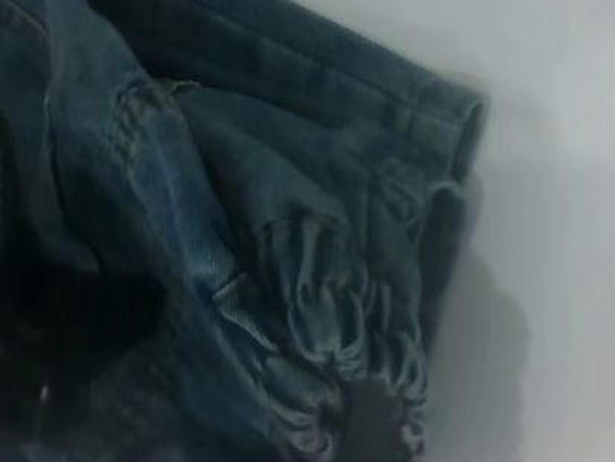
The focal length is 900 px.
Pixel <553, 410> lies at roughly 28.2 cm from the camera.
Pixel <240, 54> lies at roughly 30.6 cm from the camera.
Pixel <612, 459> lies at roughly 27.5 cm from the camera.
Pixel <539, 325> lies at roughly 28.2 cm from the camera.
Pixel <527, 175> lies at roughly 27.9 cm from the camera.
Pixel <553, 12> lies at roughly 27.2 cm from the camera.
